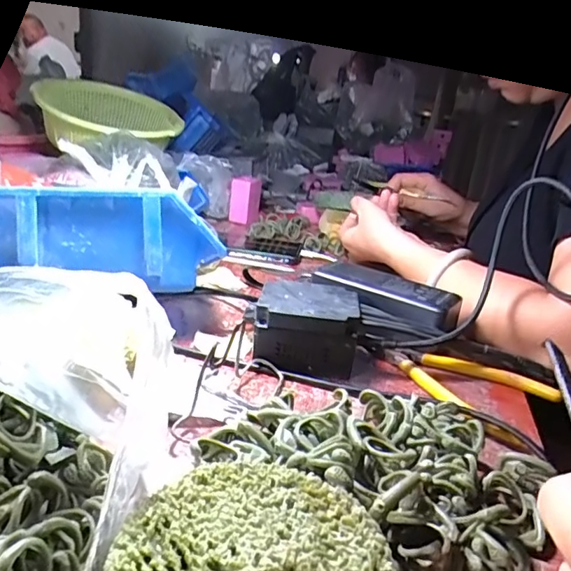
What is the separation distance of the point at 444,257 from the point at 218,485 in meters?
0.39

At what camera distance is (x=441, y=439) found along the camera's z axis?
0.28m

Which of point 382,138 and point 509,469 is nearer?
point 509,469

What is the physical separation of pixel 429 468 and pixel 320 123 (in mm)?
1140

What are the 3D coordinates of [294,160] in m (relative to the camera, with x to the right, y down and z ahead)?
(0.021, -0.282, 1.169)

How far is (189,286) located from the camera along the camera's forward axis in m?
0.42

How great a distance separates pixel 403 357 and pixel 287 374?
4.08 inches

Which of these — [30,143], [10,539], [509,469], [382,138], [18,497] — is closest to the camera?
[10,539]

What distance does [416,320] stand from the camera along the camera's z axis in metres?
0.42

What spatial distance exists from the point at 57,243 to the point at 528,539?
1.167ft

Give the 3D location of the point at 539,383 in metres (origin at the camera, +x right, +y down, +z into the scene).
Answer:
(0.196, 0.075, 0.399)

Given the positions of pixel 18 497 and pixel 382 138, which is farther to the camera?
pixel 382 138

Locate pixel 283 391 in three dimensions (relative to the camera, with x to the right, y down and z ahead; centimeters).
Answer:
(-0.2, 7.7, 37.4)

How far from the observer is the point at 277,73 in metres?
1.37

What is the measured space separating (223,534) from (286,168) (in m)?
1.02

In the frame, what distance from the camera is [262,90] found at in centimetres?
141.5

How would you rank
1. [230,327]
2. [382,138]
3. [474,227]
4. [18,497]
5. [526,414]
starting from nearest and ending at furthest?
[18,497] → [526,414] → [230,327] → [474,227] → [382,138]

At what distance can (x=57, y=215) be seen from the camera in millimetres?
386

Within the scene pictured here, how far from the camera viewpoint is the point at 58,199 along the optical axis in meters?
0.38

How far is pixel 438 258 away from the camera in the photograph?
54.5cm

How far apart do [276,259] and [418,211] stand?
0.823ft

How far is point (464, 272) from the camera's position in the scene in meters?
0.50
